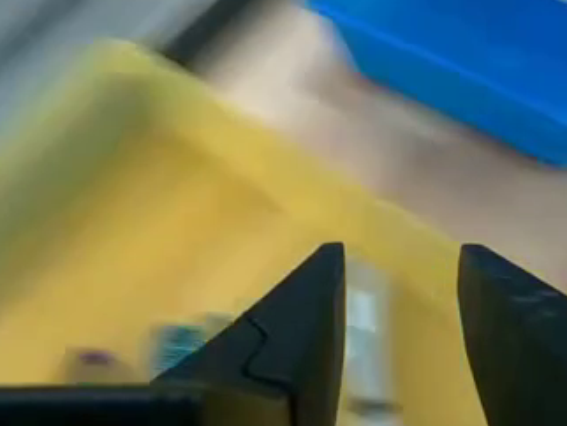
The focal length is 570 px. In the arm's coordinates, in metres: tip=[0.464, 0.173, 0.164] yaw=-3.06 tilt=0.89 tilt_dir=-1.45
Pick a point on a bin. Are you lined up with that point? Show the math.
Bin: pixel (118, 182)
Going straight down, the gripper lands at: (396, 398)
Error right in the picture ≈ -0.135 m
Error up in the picture ≈ 0.102 m
Picture right, in the arm's axes = (cos(yaw), sin(yaw)) = (cos(-3.06), sin(-3.06)) = (-0.997, -0.082)
Picture up, in the arm's axes = (-sin(yaw), cos(yaw)) = (0.082, -0.997)
Move = error right × picture right + error up × picture up = -0.135 × (-0.997, -0.082) + 0.102 × (0.082, -0.997) = (0.143, -0.091) m
Goal = tip + move = (0.464, 0.173) + (0.143, -0.091) = (0.607, 0.082) m
Length of the move = √(0.143² + (-0.091)²) = 0.169 m
Lined up (within 0.02 m)? 0.169 ≥ 0.02, so no
